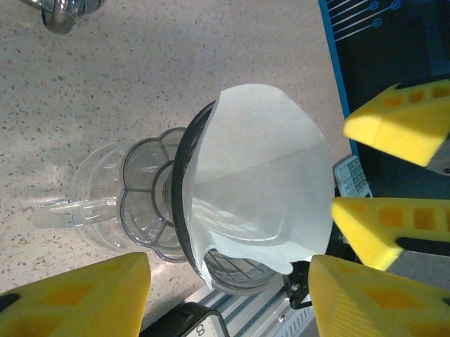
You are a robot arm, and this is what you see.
Operator: Is the gap between the fingertips and the white paper filter smaller than 200 millimeters?
(a) No
(b) Yes
Robot: (b) Yes
